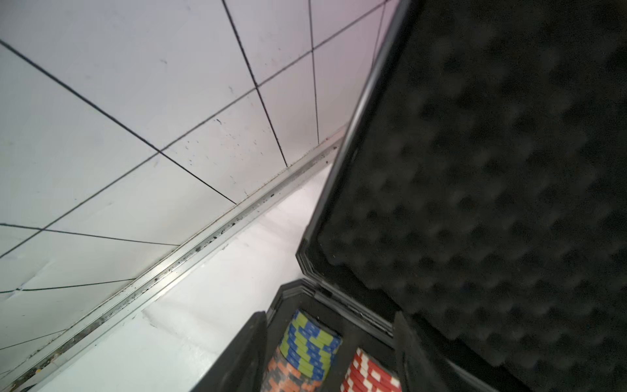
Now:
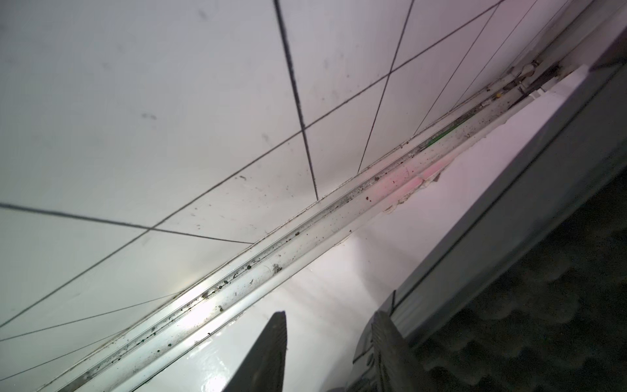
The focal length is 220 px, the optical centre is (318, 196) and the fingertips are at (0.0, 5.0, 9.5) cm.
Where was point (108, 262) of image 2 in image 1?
[131, 177]
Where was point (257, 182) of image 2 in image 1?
[230, 129]
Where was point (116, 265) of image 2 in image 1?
[137, 183]
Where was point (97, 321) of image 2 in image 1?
[120, 248]
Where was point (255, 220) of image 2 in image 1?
[234, 172]
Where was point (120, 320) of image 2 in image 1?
[132, 260]
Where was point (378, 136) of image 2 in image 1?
[324, 107]
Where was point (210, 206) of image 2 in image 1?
[198, 143]
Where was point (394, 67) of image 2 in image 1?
[314, 45]
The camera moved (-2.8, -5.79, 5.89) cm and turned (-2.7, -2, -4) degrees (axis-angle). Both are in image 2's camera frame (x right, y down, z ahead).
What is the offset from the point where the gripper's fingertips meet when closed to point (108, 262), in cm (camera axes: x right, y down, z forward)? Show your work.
Same point in image 1: (131, 177)
Lens distortion: small
With the camera's turn undone = (131, 177) rotated by (2.7, 2, 4) degrees = (145, 155)
Disparity in y = 155 − 262 = -107 px
Pixels from centre = 155 − 196 = -41 px
Depth = (focal length × move down − pixels from centre × move ahead) ÷ disparity = (220 × (-5.79) − (-41) × 5.89) ÷ (-107) = (-1273.8 − (-241.49)) ÷ (-107) = -1032.31 ÷ (-107) = 9.6 cm
Right of the camera ≈ -9.2 cm
Down from the camera ≈ 2.7 cm
From the fingertips = (right, down, depth) − fingertips = (-9.2, 2.7, 9.6) − (0.0, 5.0, 9.5) = (-9.2, -2.3, 0.1) cm
Between the fingers? no
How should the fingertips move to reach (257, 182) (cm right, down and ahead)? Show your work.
Same point in image 1: (230, 129)
Lens distortion: small, but non-square pixels can throw off triangulation
Depth ≈ 12.5 cm
Right of the camera = (x − centre x) × depth ÷ focal length = (257 − 318) × 12.5 ÷ 220 = -3.5 cm
Down from the camera = (y − centre y) × depth ÷ focal length = (182 − 196) × 12.5 ÷ 220 = -0.8 cm
From the fingertips = (right, down, depth) − fingertips = (-3.5, -0.8, 12.5) − (0.0, 5.0, 9.5) = (-3.5, -5.8, 3.0) cm
Between the fingers? no
